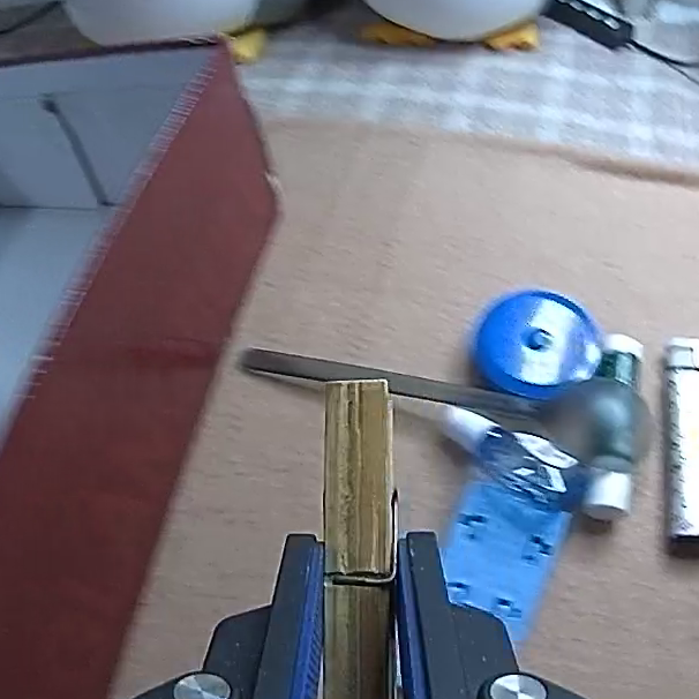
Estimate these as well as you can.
Q: The blue cap located at (538,343) is not as close as the lighter to which side edge of the photo, left or right?
A: right
Q: After a horizontal flip of this frame, like a selfie preview, where would the blue cap located at (538,343) appear: right or left?
A: left
Q: Would a gripper starting at the right edge of the image have more or less risk of hitting the lighter than one at the left edge?
A: more
